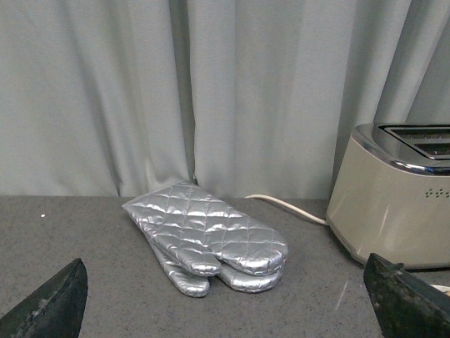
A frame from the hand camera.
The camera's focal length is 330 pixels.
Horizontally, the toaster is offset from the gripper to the right.
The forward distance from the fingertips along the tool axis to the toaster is twelve inches.
